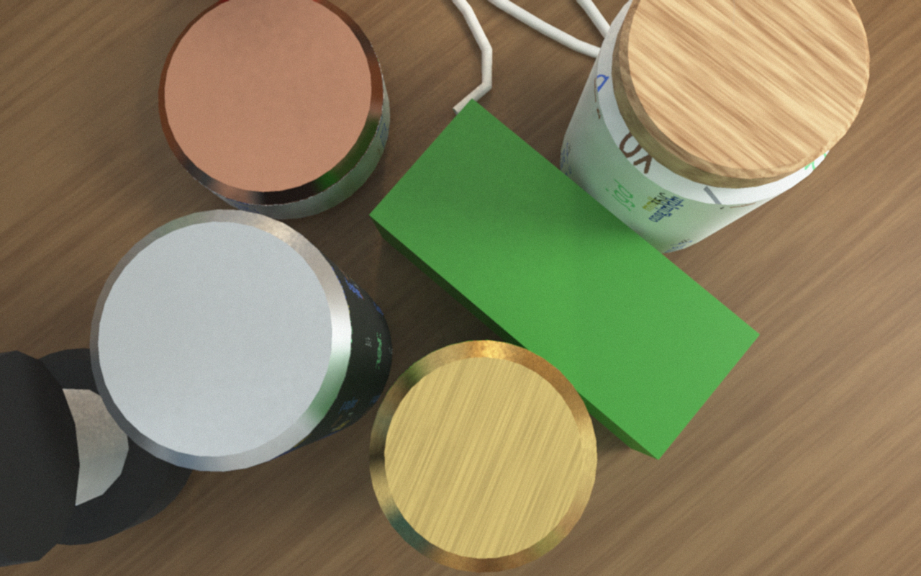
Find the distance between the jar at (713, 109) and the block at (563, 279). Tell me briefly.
Close to 85mm.
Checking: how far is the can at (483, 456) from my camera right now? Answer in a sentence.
That's 178mm.
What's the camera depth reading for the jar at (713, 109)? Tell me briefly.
About 207mm from the camera.
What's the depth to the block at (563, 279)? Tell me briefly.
Estimated at 273mm.
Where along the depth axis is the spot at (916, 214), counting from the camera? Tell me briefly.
Estimated at 320mm.
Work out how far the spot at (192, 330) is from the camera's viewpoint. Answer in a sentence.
That's 194mm.
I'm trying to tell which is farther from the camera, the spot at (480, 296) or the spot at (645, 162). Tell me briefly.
Farther: the spot at (480, 296)
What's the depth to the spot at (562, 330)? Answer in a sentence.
The camera is 271mm from the spot at (562, 330).
